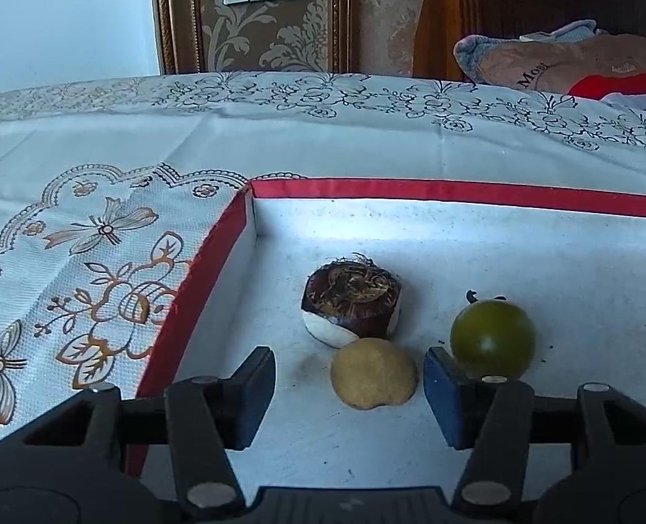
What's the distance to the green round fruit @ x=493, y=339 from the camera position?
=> around 164 mm
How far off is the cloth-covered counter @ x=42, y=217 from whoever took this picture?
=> around 288 mm
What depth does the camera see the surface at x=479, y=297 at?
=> around 216 mm
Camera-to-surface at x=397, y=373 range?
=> around 161 mm
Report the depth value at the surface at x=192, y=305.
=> around 183 mm
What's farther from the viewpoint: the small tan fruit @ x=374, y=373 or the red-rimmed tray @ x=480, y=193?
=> the red-rimmed tray
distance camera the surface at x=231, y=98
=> around 449 mm
